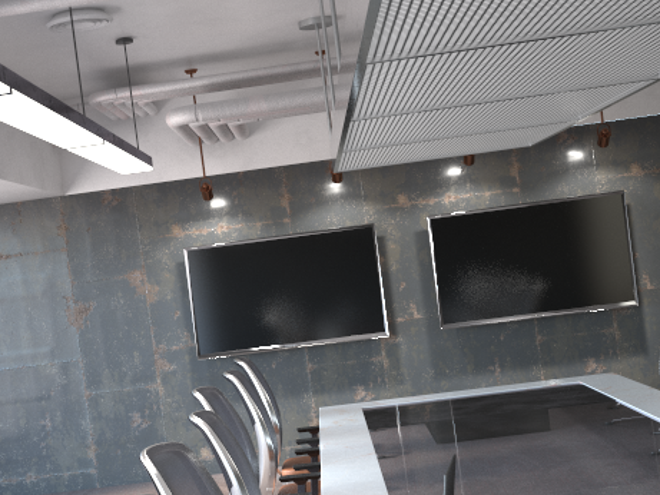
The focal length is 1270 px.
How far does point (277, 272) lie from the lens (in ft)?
35.0

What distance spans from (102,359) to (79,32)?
3.60 m

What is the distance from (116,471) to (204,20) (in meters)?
4.33

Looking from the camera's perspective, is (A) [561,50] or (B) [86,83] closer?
(A) [561,50]

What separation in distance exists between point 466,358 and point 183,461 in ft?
22.1

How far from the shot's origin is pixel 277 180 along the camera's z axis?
1079 centimetres

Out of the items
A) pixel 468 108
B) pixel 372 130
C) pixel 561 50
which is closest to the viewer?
pixel 561 50

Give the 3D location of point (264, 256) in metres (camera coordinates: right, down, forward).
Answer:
(-0.56, 0.08, 10.66)

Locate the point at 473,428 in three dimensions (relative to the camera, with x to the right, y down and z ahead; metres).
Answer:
(0.74, 0.94, 6.63)

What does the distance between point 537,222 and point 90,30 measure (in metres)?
4.33

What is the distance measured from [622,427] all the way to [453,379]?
4685mm

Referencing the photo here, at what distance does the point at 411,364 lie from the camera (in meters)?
10.8

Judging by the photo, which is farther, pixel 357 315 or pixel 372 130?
pixel 357 315

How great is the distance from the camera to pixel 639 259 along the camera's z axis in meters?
10.8

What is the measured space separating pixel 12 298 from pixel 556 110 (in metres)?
5.76

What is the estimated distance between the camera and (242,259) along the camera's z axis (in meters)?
10.7

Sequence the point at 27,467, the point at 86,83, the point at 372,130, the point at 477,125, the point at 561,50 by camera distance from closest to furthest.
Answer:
the point at 561,50, the point at 372,130, the point at 477,125, the point at 86,83, the point at 27,467

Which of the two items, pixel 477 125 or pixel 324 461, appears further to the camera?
pixel 477 125

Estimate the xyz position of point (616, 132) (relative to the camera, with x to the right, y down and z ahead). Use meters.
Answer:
(2.35, -0.95, 10.83)

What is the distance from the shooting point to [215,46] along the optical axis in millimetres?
9278

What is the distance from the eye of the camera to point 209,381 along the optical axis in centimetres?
1077

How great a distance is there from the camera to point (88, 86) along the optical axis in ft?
33.6

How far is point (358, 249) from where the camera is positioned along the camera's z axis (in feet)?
35.0
